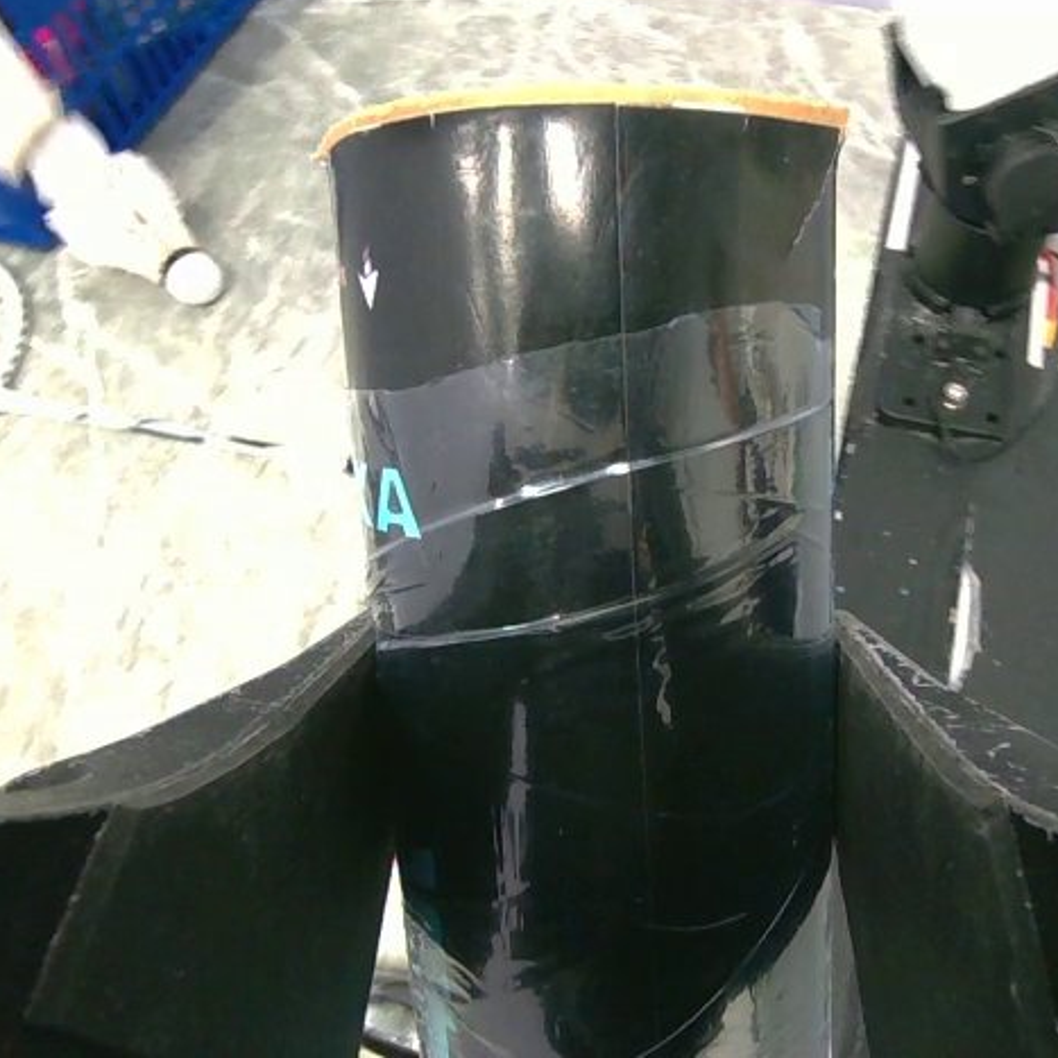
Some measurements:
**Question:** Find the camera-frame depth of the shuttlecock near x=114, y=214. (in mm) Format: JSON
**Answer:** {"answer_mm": 469}

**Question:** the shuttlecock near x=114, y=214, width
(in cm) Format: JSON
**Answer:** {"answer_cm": 6.1}

